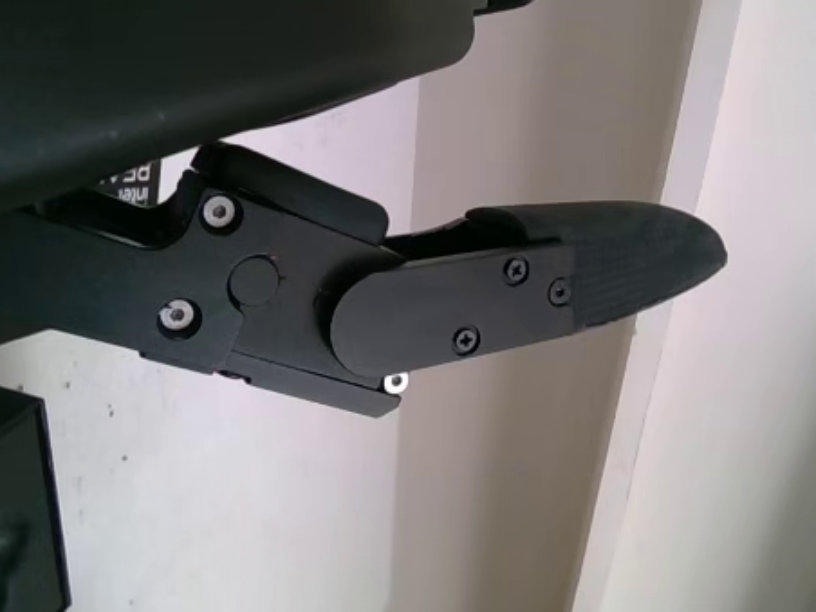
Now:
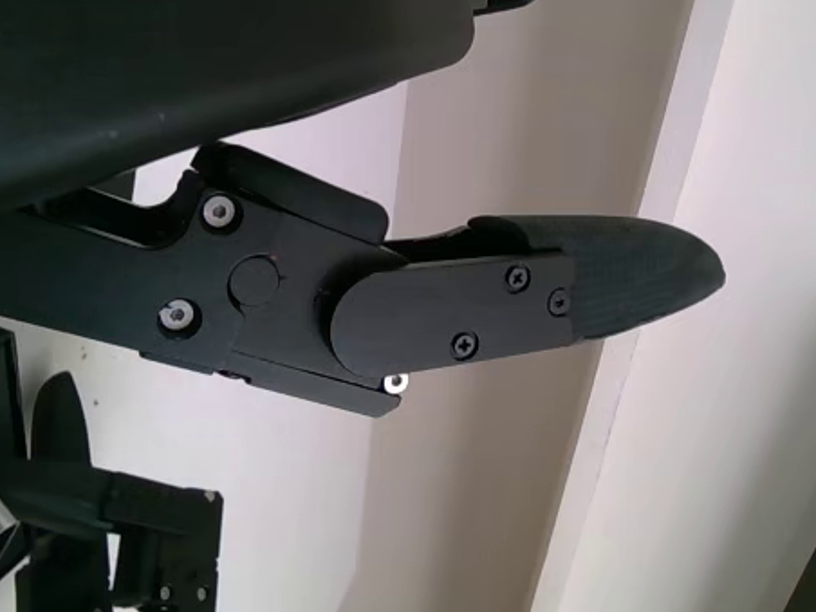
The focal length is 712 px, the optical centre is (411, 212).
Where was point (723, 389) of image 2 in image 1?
[750, 401]
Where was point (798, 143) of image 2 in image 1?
[813, 151]
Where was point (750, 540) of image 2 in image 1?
[787, 553]
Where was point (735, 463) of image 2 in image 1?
[767, 475]
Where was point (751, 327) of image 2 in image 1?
[776, 338]
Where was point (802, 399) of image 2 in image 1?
out of view
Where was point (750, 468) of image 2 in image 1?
[782, 480]
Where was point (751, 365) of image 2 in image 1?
[778, 376]
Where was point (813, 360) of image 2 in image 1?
out of view
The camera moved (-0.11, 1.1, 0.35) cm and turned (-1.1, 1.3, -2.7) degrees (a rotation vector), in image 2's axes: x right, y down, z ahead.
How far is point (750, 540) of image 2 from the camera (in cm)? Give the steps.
Same point in image 1: (787, 553)
Lens distortion: small
Corrected for the turn = (787, 553) rotated by (1.1, -1.3, 2.7) degrees = (748, 549)
Disparity in y = 549 − 540 = 9 px, too small to triangulate
Depth ≈ 76.5 cm
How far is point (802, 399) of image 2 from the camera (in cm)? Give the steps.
Same point in image 1: out of view, so can't triangulate
Depth ≈ 69.2 cm
